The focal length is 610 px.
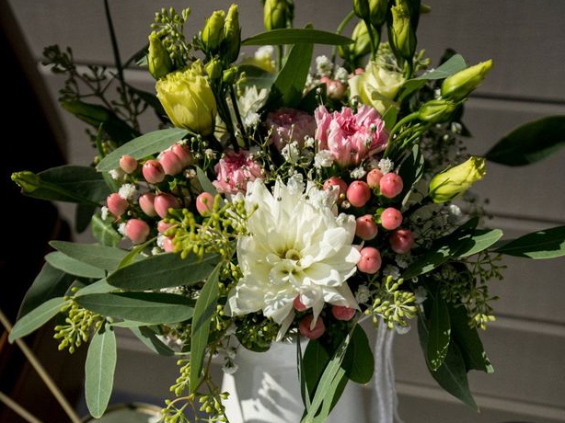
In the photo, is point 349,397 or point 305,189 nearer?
point 305,189

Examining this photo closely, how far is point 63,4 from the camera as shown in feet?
2.79

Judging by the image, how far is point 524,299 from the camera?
93cm

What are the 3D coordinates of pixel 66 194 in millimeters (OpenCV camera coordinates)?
(-191, -15, 543)

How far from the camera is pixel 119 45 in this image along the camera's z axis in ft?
2.82

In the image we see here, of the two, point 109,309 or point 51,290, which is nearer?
point 109,309

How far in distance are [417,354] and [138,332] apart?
0.61 meters

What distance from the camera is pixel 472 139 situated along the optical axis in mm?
823

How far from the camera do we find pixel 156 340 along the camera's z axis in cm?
55

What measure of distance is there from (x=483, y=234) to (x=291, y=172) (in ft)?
0.52

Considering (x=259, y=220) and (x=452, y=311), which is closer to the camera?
(x=259, y=220)

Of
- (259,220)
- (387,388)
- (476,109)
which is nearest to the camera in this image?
(259,220)

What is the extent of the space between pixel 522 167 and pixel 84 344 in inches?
30.4

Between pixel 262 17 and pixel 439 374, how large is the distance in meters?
0.50

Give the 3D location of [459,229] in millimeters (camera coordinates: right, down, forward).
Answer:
(146, 15, 502)

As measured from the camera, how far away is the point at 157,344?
0.55 meters

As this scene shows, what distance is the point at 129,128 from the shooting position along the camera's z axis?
0.60 m

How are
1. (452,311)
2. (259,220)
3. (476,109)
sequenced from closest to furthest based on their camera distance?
(259,220)
(452,311)
(476,109)

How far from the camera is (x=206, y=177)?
491mm

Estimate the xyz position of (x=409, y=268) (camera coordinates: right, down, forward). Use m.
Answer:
(0.10, 0.05, 0.49)

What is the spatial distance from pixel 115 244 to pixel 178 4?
39 cm

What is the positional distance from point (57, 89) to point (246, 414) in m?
0.61

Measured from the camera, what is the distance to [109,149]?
23.3 inches
